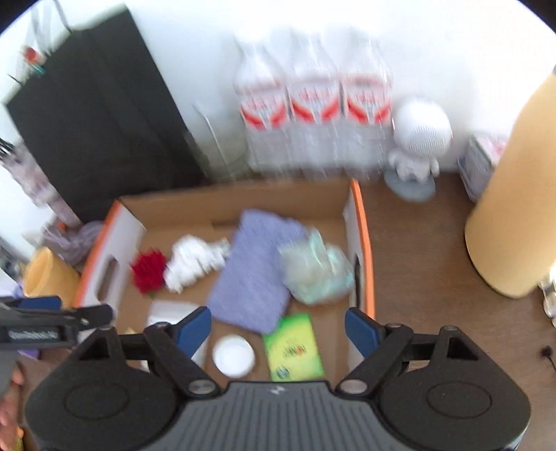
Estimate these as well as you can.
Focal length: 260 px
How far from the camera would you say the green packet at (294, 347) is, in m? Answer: about 0.231 m
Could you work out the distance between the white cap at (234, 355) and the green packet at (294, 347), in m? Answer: about 0.061 m
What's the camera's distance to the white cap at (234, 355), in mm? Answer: about 240 mm
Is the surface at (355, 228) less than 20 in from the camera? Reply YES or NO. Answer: YES
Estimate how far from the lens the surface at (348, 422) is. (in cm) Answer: about 4.4 cm
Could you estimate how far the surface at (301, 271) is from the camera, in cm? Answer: about 23.3 cm
